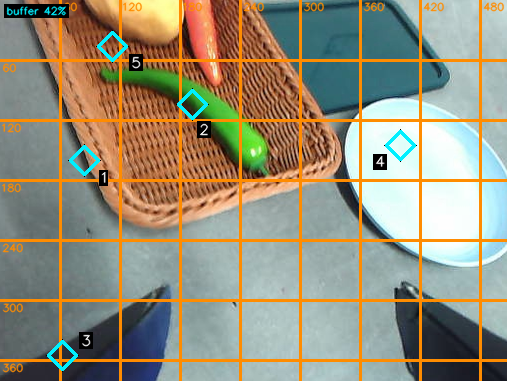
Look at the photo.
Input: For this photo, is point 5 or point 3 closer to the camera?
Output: Point 3
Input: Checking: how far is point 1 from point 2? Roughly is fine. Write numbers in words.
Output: Ten centimetres
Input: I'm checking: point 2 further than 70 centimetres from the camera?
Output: No
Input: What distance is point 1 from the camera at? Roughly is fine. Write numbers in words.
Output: Thirty-eight centimetres
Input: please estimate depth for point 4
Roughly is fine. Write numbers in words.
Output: Forty-nine centimetres
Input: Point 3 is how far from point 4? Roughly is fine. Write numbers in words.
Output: Forty-five centimetres
